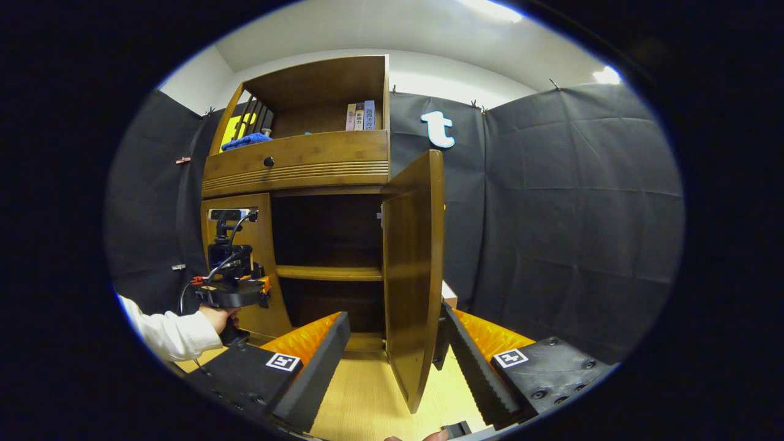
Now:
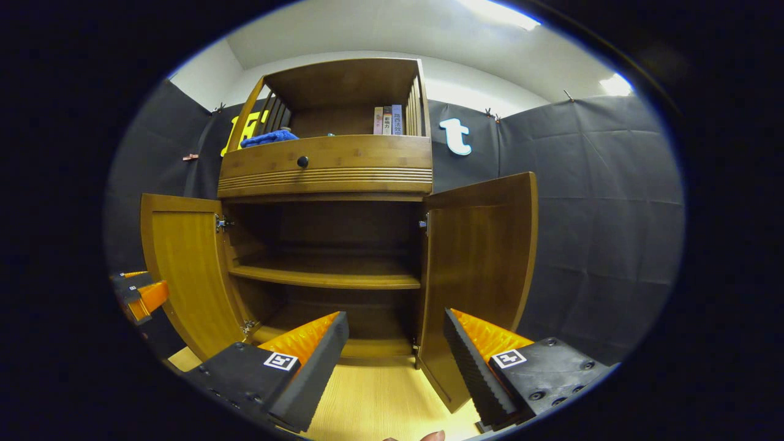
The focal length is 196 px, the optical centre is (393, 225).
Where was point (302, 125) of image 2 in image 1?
[283, 125]
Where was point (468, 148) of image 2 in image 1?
[451, 140]
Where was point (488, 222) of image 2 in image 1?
[410, 209]
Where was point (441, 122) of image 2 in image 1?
[422, 116]
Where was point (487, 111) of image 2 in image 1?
[473, 103]
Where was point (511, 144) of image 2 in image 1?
[497, 135]
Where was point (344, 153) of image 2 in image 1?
[305, 151]
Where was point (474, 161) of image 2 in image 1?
[457, 153]
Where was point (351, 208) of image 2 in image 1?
[330, 203]
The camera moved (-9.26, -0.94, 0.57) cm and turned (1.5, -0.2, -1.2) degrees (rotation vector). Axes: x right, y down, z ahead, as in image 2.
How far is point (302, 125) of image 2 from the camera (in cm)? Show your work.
In image 1: (283, 125)
Lens distortion: too large to triangulate
Estimated depth ≈ 75.7 cm
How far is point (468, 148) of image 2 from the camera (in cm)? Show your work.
In image 1: (451, 140)
Lens distortion: too large to triangulate
Estimated depth ≈ 104.8 cm
